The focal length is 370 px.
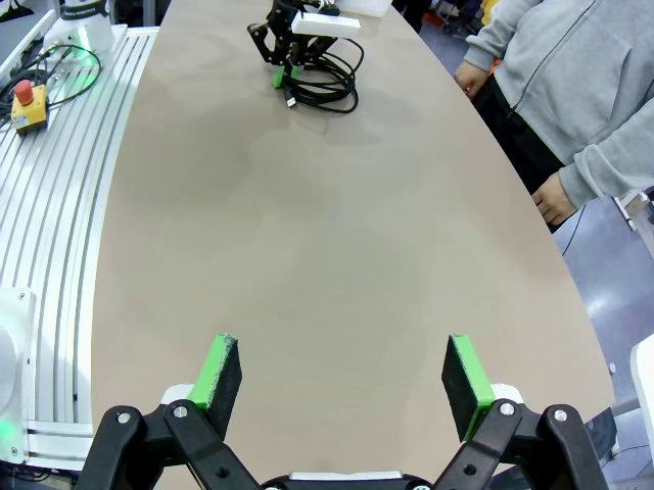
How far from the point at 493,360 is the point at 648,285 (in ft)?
8.681

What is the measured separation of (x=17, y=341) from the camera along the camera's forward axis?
1.160 ft

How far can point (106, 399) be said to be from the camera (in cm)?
25.3

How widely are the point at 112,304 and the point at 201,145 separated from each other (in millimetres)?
222

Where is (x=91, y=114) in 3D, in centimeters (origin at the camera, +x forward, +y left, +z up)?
(60.4, 47.7, 27.8)

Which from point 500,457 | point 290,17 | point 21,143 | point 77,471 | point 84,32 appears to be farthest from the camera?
point 84,32

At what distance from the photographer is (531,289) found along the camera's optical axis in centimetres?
43.0

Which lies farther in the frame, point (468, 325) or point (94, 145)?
point (94, 145)

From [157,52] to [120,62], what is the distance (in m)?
0.315

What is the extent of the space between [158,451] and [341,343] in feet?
0.842

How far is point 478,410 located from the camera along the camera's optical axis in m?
0.095

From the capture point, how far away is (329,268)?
0.373 m

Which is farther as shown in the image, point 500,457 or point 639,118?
point 639,118

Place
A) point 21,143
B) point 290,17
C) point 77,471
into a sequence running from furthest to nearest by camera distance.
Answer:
1. point 21,143
2. point 290,17
3. point 77,471

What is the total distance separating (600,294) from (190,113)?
221.4 cm

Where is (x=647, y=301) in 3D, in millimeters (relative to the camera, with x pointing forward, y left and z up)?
(1859, -2171, -332)

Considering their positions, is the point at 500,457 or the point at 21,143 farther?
the point at 21,143

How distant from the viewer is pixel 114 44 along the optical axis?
29.18 inches

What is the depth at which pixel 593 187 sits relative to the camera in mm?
545

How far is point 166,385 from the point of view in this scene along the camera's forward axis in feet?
0.899

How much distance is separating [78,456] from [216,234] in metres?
0.322

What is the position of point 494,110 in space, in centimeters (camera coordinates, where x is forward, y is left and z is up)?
(74.6, -37.3, 32.3)

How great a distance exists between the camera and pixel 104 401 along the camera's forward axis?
0.251 meters
